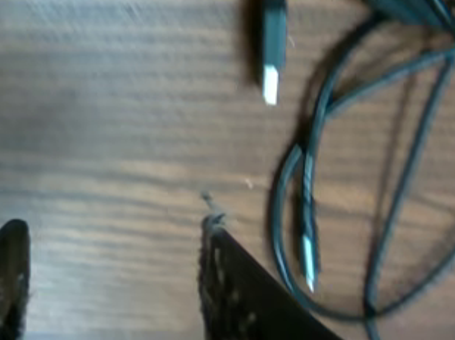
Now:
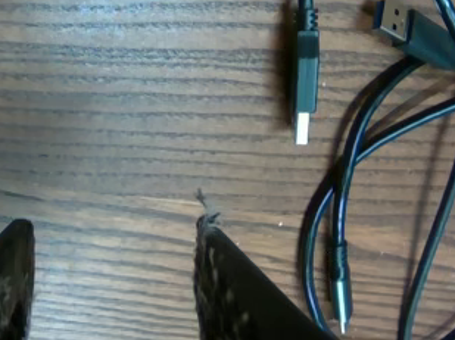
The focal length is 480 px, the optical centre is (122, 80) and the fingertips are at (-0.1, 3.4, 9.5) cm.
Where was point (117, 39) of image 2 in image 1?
out of view
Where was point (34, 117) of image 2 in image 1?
out of view
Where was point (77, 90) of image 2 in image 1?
[37, 50]
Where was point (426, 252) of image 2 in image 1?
[392, 211]
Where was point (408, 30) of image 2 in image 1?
out of view
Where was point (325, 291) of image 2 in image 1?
[293, 251]
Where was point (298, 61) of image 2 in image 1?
[266, 20]
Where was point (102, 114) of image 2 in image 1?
[64, 75]
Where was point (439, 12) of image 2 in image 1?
out of view
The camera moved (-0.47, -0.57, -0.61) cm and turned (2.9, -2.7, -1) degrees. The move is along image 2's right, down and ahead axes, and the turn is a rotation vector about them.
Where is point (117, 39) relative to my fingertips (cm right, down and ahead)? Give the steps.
Match in image 1: out of view, so can't triangulate
Estimated depth ≈ 16.2 cm
Right of the camera = (x − centre x) × depth ÷ focal length = (117 − 122) × 16.2 ÷ 480 = -0.2 cm
Down from the camera = (y − centre y) × depth ÷ focal length = (39 − 80) × 16.2 ÷ 480 = -1.4 cm
From the fingertips = (right, down, depth) − fingertips = (-0.2, -1.4, 16.2) − (-0.1, 3.4, 9.5) = (-0.1, -4.8, 6.7) cm
Between the fingers? no
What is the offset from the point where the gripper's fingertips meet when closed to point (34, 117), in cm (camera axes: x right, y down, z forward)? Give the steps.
Match in image 1: out of view, so can't triangulate
Estimated depth ≈ 16.1 cm
Right of the camera = (x − centre x) × depth ÷ focal length = (34 − 122) × 16.1 ÷ 480 = -3.0 cm
Down from the camera = (y − centre y) × depth ÷ focal length = (117 − 80) × 16.1 ÷ 480 = 1.2 cm
From the fingertips = (right, down, depth) − fingertips = (-3.0, 1.2, 16.1) − (-0.1, 3.4, 9.5) = (-2.9, -2.2, 6.6) cm
Between the fingers? no
